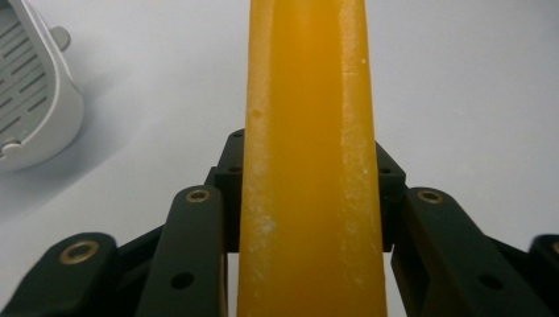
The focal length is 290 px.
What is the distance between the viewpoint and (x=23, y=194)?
7.72 inches

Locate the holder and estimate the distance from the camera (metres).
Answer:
(33,98), 0.181 metres

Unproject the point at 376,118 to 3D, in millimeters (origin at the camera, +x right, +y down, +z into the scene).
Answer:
(79, -32, 231)

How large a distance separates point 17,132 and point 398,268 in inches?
8.90

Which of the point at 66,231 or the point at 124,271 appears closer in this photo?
the point at 124,271

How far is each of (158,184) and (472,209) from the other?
23.0 cm

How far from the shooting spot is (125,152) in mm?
210

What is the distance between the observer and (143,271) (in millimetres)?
66

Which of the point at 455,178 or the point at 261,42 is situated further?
the point at 455,178

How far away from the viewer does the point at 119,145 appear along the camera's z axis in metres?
0.211

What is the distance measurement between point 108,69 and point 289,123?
0.223 metres

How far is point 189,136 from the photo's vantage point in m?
0.217

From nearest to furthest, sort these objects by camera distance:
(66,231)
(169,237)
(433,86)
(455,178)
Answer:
(169,237)
(66,231)
(455,178)
(433,86)

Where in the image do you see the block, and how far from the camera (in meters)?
(310, 164), 0.073 meters

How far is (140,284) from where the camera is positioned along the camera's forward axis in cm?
6.4

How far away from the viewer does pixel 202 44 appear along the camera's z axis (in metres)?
0.248

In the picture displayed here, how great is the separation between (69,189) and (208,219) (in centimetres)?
18.5

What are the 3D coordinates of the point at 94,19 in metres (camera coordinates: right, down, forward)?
(-0.163, -0.123, 0.251)

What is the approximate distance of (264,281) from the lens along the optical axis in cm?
6.6
